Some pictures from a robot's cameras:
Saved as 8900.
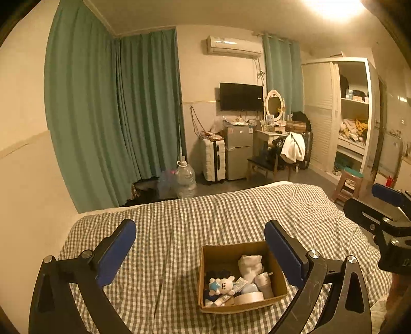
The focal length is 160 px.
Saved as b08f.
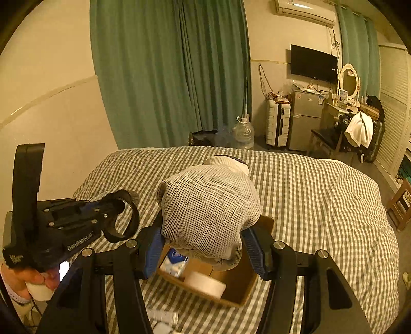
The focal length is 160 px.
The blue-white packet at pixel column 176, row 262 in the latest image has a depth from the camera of 0.32 metres.
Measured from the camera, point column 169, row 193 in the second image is 0.10 metres away.
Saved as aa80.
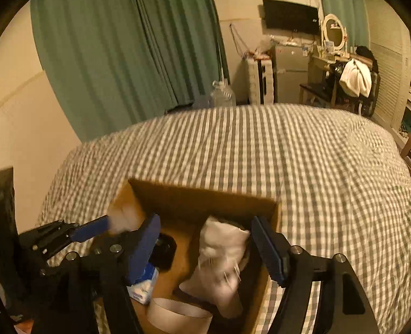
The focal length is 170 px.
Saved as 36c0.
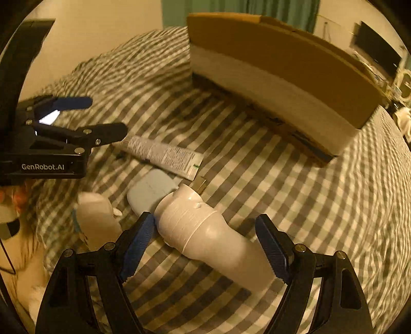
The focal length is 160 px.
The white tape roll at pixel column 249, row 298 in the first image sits 0.28 metres from the camera.
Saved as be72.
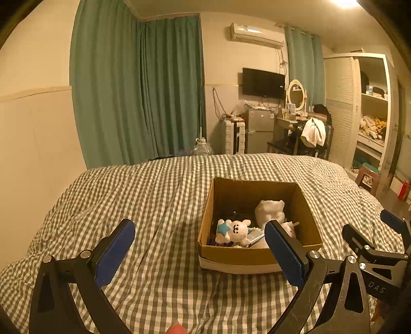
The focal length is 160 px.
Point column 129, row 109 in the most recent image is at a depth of 1.60 metres.
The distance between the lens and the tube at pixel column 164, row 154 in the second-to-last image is 0.16 metres.
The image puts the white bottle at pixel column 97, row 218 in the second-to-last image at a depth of 0.11 metres.
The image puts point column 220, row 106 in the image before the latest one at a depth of 0.19 metres.
